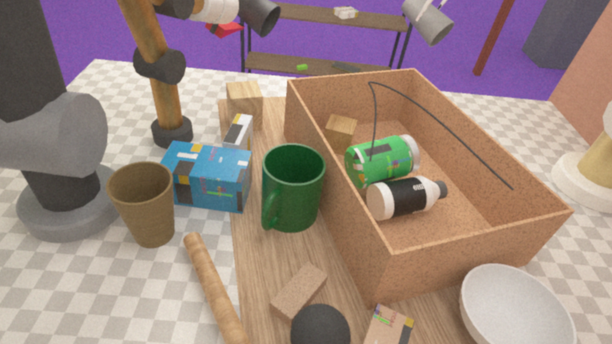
Input: Would you say the cup at (147,215) is behind the jar at (384,160), depth-wise, from the camera's view? Return a boolean.
Output: False
Input: From the camera, how far is the box at (209,176)?
Output: About 518 mm.
Input: Distance from the cup at (147,215) to the box at (209,176)?
Output: About 105 mm.
Input: Please compute the straight-line distance between the spot at (425,219) and the block at (245,101).
Output: About 374 mm.
